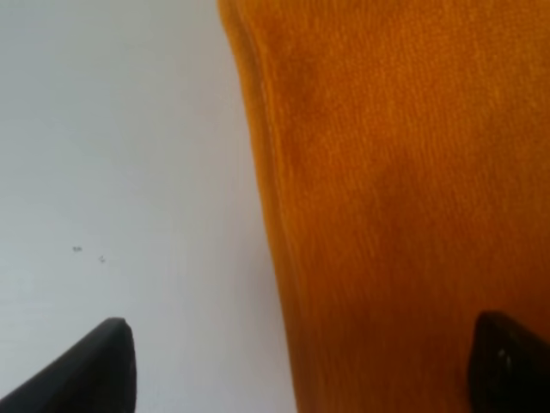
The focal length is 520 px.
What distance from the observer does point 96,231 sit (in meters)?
0.169

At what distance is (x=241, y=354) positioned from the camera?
16.6cm

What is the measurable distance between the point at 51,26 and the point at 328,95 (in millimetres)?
92

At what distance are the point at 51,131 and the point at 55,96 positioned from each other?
1.1 cm

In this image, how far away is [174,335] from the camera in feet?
0.551

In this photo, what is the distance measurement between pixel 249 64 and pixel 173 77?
0.085 ft

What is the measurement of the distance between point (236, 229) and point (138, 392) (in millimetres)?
62

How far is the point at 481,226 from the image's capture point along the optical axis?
0.150 metres

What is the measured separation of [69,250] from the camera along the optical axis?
17.1 cm

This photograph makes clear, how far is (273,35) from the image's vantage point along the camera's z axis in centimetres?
15.4

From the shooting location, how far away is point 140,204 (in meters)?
0.168

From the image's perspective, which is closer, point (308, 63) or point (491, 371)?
point (491, 371)

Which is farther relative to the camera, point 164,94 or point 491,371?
point 164,94

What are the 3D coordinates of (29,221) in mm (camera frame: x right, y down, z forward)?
(-79, 6, 172)

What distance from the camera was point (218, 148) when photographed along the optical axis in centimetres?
16.5

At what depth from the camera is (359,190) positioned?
151mm

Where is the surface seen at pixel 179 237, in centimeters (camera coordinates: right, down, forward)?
(-3.0, 1.0, 16.7)

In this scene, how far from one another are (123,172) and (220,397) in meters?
0.078

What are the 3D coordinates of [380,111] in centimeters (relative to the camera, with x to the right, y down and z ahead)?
(3.1, -2.7, 15.4)

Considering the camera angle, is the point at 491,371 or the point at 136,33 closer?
the point at 491,371

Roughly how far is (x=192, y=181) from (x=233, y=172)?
1.3cm
